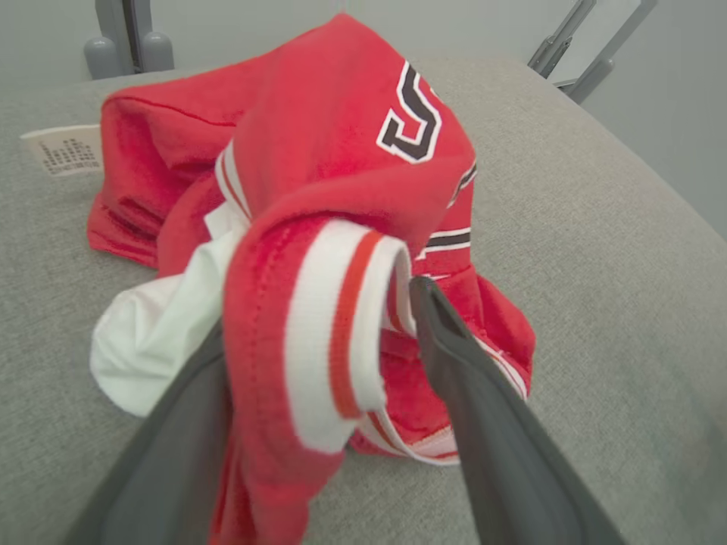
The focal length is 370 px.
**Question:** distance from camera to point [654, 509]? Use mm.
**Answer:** roughly 205 millimetres

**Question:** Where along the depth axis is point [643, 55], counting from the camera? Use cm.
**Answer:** roughly 85 centimetres

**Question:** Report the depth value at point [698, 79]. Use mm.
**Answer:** roughly 744 millimetres

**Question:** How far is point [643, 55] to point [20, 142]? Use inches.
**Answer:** roughly 46 inches

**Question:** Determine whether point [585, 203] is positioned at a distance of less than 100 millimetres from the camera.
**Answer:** no

